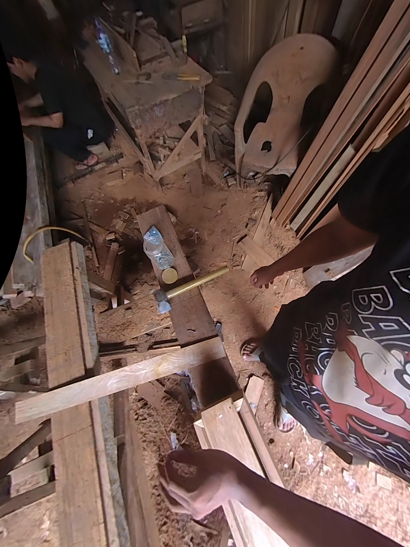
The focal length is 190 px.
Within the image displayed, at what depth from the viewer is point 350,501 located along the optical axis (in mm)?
951

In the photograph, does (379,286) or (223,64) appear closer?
(379,286)

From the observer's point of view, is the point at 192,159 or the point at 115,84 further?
the point at 192,159

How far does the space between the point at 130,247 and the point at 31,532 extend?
176.6cm

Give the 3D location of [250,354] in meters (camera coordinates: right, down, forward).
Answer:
(0.307, 0.543, 1.263)

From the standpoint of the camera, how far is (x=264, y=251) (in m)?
1.504

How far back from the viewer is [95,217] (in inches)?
65.93

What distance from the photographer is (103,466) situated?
22.69 inches

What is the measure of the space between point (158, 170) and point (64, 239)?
878mm

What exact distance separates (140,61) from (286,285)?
1733mm

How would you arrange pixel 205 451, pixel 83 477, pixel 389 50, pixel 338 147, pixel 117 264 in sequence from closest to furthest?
pixel 205 451 → pixel 83 477 → pixel 389 50 → pixel 338 147 → pixel 117 264

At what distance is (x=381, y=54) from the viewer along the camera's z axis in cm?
77.5

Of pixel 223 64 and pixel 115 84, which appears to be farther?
pixel 223 64

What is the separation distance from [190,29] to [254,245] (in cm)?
213.9

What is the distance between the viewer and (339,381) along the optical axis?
27.0cm

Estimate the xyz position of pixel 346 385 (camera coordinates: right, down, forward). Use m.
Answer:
(0.195, 0.153, 0.258)

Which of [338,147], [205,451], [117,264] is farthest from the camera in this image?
[117,264]

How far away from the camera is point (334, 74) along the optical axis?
106.2 cm

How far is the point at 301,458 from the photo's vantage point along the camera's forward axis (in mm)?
1057

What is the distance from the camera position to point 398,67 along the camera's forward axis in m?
0.749

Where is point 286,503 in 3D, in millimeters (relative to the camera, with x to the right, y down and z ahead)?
(130, 367, 301)

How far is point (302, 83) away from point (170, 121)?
0.837 metres

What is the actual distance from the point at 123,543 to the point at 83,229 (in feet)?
5.806
